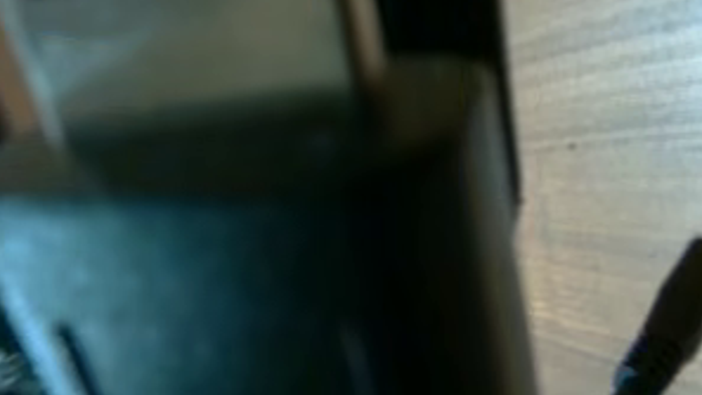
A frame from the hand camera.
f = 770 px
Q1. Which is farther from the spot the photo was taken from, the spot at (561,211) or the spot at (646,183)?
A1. spot at (561,211)

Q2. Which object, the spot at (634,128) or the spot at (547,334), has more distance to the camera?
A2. spot at (547,334)

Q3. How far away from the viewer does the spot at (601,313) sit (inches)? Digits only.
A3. 14.5

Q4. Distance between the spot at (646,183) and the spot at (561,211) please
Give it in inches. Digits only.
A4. 2.5

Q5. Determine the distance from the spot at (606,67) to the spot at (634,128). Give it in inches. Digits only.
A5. 1.4

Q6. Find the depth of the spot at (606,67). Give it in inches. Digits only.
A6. 14.0

